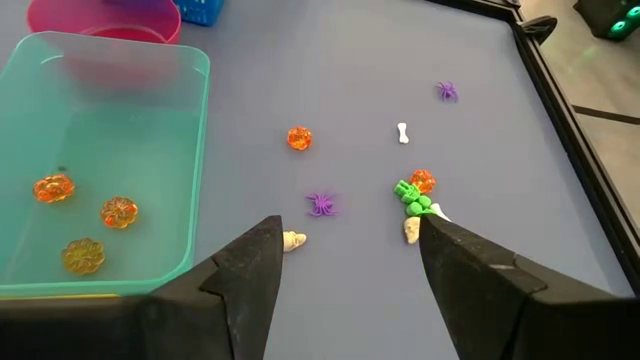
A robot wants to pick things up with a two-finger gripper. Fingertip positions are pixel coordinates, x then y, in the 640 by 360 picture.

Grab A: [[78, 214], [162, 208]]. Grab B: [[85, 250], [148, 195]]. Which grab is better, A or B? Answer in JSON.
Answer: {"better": "A", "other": "blocked"}

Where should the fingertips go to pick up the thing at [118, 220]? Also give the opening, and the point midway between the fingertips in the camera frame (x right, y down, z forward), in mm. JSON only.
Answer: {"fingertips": [[78, 215], [161, 211]], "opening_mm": 56, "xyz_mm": [-148, 26, 242]}

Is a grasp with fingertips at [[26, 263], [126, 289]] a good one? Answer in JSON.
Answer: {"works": false, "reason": "slips"}

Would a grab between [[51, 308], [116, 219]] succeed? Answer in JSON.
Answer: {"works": false, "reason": "blocked"}

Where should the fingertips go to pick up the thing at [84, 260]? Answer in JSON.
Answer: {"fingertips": [[75, 231], [99, 290]]}

